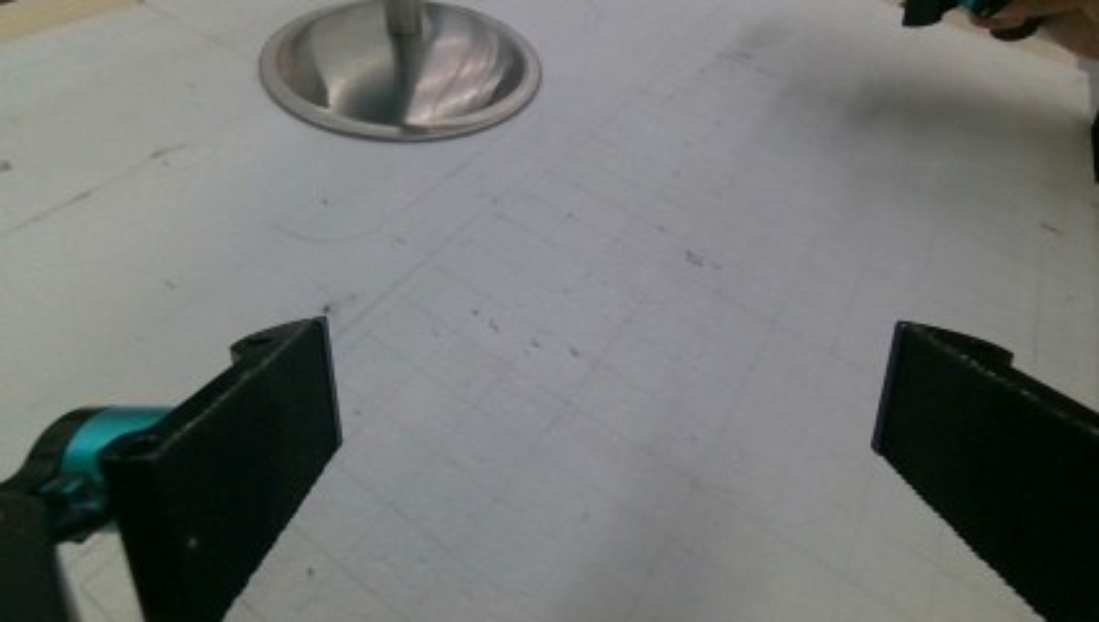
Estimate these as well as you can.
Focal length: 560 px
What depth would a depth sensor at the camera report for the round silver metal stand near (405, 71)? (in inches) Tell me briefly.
11.3 in from the camera.
